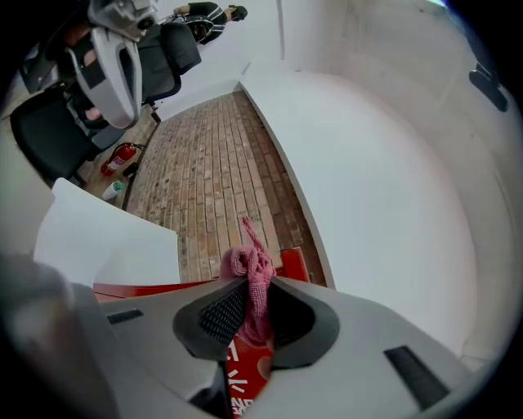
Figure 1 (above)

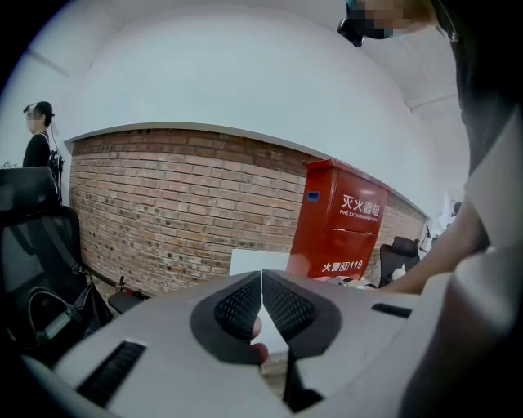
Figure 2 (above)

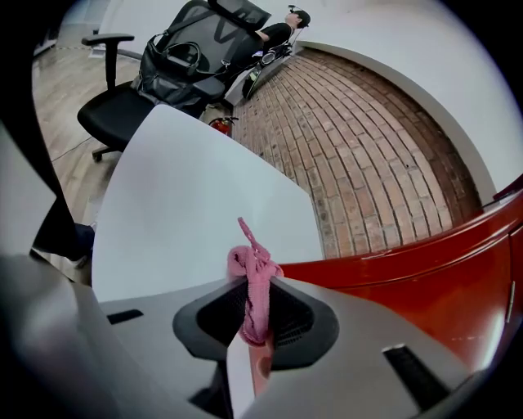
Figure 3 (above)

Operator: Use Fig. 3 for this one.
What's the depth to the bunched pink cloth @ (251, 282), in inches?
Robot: 3.9 inches
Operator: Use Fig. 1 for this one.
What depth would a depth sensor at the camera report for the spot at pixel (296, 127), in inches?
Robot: 25.3 inches
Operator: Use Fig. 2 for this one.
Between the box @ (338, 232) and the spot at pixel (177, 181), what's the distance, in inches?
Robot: 33.9 inches
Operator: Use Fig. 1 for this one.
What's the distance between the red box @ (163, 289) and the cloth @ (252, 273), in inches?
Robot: 5.9 inches
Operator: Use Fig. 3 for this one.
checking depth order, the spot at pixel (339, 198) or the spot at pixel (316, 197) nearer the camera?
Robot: the spot at pixel (339, 198)
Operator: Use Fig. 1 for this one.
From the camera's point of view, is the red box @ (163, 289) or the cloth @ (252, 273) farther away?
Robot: the red box
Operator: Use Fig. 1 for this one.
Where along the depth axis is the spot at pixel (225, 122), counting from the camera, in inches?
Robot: 39.5 inches
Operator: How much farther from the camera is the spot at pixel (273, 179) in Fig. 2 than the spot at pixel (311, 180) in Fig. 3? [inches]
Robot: 7.5 inches
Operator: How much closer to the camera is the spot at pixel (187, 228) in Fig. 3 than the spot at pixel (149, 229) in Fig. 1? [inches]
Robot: 12.2 inches
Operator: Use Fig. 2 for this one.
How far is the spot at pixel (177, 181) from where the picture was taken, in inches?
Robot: 26.2 inches
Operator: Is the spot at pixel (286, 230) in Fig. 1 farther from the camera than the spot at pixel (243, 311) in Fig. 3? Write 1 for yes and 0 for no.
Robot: 1
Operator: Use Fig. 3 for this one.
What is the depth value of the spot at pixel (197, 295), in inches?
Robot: 2.5 inches
